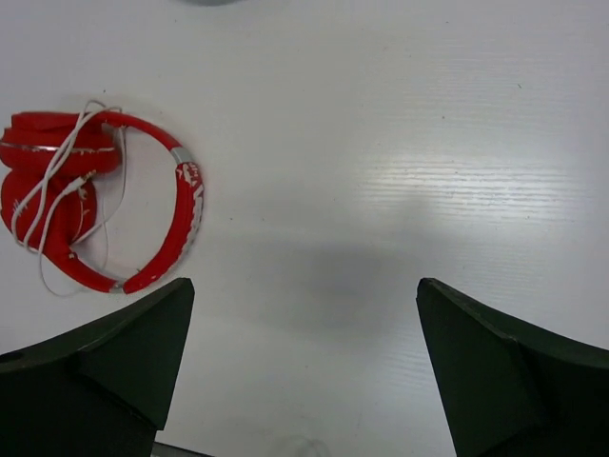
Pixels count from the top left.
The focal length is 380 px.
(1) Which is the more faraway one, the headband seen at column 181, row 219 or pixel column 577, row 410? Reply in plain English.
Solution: When the headband seen at column 181, row 219 and pixel column 577, row 410 are compared by camera distance, the farther is the headband seen at column 181, row 219.
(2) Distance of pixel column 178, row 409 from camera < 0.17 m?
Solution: No
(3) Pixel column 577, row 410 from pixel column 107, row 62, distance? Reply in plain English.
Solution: From pixel column 577, row 410 to pixel column 107, row 62 it is 0.435 m.
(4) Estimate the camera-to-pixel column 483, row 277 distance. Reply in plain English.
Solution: Measured from the camera, pixel column 483, row 277 is 0.290 m away.
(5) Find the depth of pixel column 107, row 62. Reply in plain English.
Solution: In this image, the depth of pixel column 107, row 62 is roughly 0.363 m.
